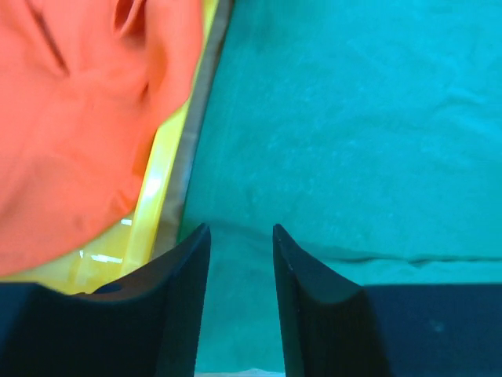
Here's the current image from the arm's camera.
Estimate how far the green cloth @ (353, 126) sits to the left or right of the gripper tips.
Answer:
right by 3.3 in
Would a 10 in advance of the TCP along its approach vector fall short of the green cloth?
Answer:
no
